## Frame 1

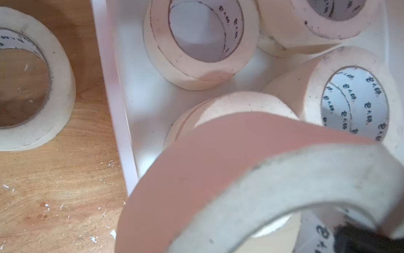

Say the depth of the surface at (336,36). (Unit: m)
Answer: Roughly 0.268 m.
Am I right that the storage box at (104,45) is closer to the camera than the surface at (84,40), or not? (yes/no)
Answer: Yes.
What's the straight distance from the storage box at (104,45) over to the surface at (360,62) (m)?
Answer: Roughly 0.242 m.
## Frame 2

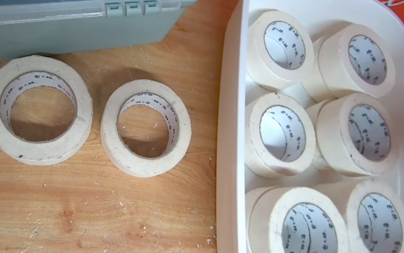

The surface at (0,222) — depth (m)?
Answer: Roughly 0.222 m.
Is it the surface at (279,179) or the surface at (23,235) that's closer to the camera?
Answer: The surface at (23,235).
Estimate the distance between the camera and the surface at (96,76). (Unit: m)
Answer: Roughly 0.317 m.
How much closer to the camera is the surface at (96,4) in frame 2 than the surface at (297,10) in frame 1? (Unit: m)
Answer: 0.034 m.
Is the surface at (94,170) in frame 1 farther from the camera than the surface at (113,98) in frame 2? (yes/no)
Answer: No.
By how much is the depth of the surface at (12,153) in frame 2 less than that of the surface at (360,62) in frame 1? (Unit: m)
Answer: 0.060 m.
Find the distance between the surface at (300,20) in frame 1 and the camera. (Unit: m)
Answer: Roughly 0.256 m.
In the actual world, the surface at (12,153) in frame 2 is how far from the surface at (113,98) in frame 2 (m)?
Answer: Roughly 0.125 m.
